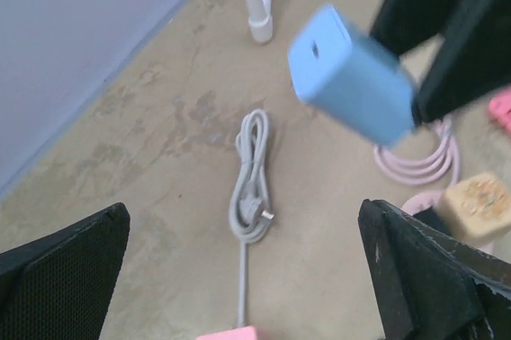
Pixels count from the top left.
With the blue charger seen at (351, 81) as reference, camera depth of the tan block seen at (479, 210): farther.
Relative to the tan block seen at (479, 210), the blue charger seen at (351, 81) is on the left in the image.
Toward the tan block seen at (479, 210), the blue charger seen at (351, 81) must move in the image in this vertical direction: down.
